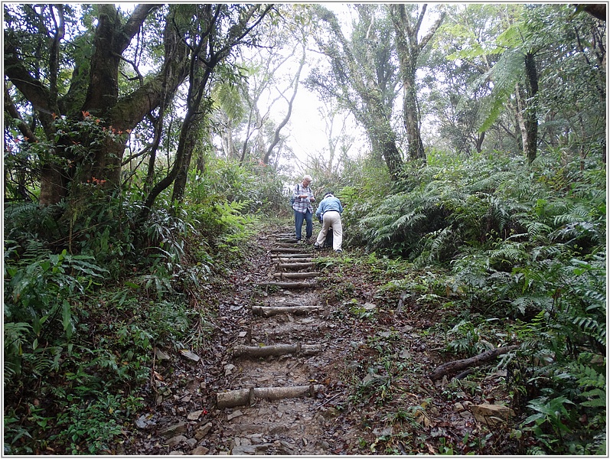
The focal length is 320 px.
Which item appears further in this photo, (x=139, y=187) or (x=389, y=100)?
(x=389, y=100)

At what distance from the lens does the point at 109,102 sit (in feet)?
16.5

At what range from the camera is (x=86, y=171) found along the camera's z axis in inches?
181

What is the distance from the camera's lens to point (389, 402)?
8.77 feet

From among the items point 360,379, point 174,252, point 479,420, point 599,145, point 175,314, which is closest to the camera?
point 479,420

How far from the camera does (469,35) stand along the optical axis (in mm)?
11359

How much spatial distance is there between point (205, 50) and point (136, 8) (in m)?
1.58

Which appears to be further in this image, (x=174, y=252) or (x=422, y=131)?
(x=422, y=131)

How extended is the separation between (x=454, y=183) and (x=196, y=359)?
551 centimetres

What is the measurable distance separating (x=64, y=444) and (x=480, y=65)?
698 inches

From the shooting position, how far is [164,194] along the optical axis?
535cm

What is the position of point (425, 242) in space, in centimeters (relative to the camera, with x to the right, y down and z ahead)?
(233, 24, 615)

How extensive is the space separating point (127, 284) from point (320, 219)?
17.8 feet

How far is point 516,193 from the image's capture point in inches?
212

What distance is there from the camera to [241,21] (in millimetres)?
4891

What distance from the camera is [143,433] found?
2.63 meters

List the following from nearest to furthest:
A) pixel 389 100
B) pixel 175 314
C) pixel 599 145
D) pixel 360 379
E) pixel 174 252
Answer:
1. pixel 360 379
2. pixel 175 314
3. pixel 174 252
4. pixel 599 145
5. pixel 389 100

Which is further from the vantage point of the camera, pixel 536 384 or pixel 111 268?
pixel 111 268

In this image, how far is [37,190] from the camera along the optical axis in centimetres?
535

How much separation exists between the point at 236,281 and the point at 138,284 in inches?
86.7

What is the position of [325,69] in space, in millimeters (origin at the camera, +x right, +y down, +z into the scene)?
(1023, -7896, 15812)

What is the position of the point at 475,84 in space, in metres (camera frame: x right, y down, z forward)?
(4.29, -3.64, 8.02)

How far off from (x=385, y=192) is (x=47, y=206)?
7.28 m
